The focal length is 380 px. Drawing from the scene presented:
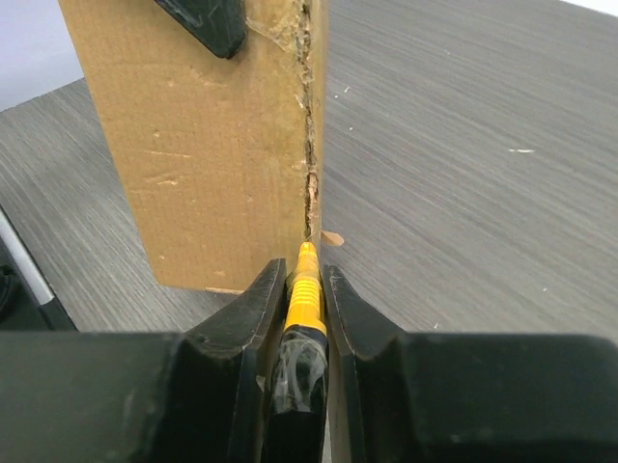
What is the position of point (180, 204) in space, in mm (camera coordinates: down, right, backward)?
(-13, -63, -183)

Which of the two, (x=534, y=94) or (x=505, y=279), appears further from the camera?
(x=534, y=94)

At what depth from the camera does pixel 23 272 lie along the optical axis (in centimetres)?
28.4

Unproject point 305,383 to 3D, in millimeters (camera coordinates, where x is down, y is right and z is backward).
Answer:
(35, -1, -86)

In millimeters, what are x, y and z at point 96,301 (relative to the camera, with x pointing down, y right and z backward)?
(50, -153, -268)

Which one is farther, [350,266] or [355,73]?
[355,73]

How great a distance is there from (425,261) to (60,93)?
435 millimetres

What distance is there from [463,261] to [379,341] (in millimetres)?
227

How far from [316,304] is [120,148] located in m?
0.119

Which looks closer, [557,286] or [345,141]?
[557,286]

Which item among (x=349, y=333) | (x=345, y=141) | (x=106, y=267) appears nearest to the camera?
(x=349, y=333)

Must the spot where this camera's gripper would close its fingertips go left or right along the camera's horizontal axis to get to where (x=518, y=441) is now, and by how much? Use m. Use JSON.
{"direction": "right", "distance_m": 0.019}

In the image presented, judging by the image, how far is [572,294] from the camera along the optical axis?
0.857 ft

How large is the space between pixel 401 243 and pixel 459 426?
0.267 metres

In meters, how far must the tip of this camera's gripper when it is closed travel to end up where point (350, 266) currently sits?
0.134

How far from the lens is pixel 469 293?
0.264 m

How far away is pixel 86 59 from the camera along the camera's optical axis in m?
0.144

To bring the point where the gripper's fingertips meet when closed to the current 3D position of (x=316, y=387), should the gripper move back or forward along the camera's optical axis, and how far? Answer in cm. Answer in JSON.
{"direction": "back", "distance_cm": 6.3}

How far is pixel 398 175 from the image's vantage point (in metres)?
0.334

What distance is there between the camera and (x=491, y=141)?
357 mm

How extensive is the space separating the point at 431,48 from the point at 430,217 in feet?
0.882

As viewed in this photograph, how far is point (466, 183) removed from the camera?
326 mm

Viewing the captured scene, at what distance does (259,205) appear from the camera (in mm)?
175

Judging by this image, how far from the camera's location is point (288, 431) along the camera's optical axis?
82mm

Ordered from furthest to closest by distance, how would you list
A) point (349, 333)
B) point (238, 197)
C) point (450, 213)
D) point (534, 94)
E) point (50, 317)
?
point (534, 94) > point (450, 213) > point (50, 317) > point (238, 197) > point (349, 333)

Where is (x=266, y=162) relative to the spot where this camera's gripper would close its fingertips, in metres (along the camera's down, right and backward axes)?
(-0.047, -0.016, -0.012)

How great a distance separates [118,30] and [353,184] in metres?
0.223
